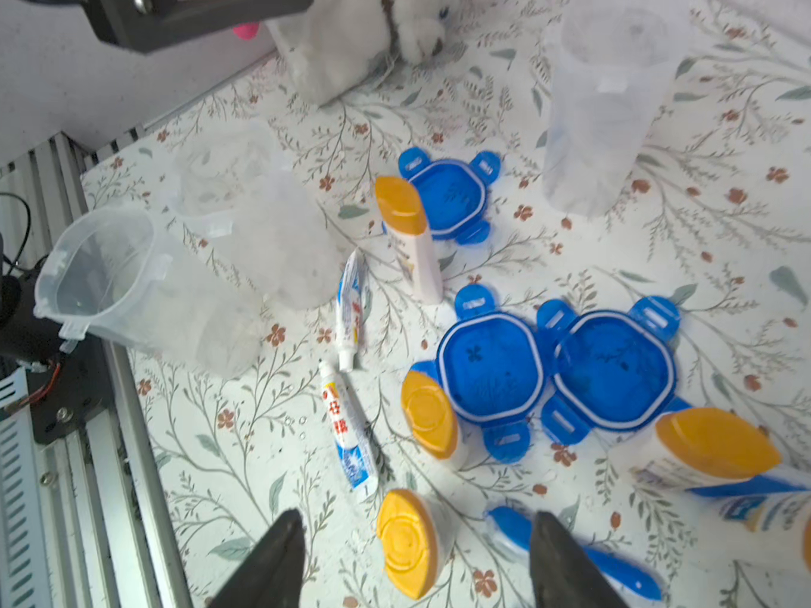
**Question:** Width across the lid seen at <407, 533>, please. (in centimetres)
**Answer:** About 2.4 cm, judging by the image.

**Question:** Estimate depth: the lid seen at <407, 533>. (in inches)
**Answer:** The lid seen at <407, 533> sits about 6.9 in away.

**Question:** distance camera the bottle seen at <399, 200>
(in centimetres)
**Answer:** Depth: 25.2 cm.

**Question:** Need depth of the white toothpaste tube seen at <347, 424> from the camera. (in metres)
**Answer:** 0.306 m, roughly.

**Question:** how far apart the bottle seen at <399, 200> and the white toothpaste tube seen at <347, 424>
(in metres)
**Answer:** They're about 0.161 m apart.

